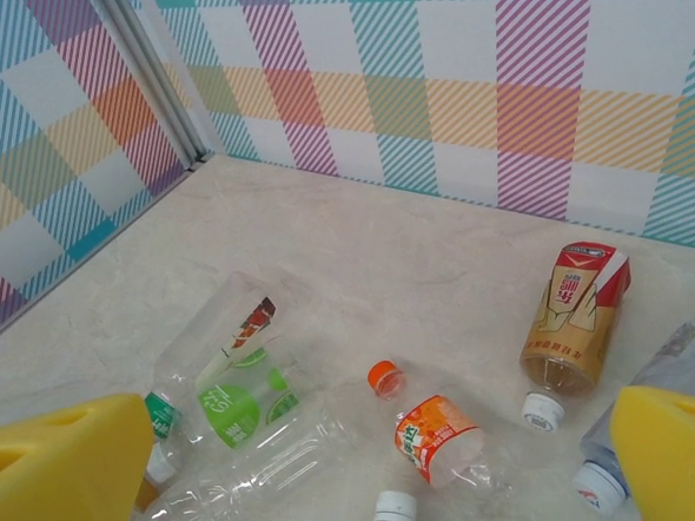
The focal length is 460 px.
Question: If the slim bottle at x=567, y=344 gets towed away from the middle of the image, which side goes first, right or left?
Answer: right

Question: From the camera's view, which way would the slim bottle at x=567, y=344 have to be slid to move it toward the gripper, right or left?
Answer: left

